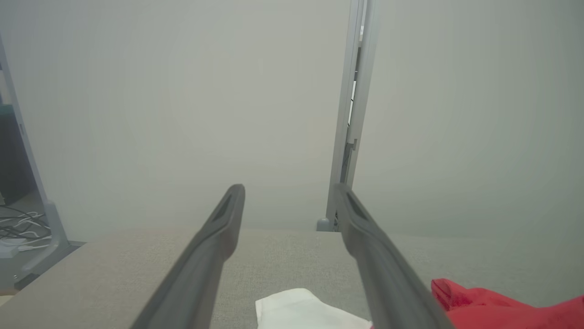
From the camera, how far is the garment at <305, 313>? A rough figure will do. 10 inches
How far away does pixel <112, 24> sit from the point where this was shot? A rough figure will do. 22 inches
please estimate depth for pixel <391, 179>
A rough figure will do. 27 inches
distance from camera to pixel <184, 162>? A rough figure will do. 27 inches
